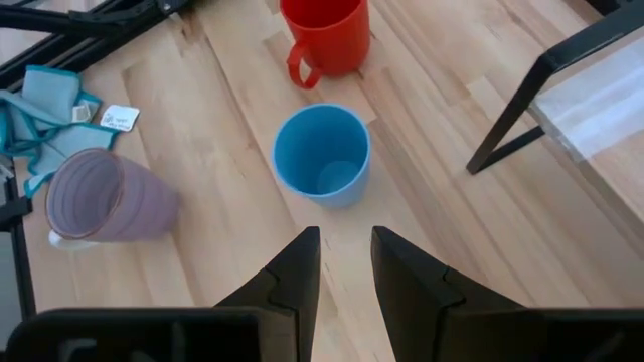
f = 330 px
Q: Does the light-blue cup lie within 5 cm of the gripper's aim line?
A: yes
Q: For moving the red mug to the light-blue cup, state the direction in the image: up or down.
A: down
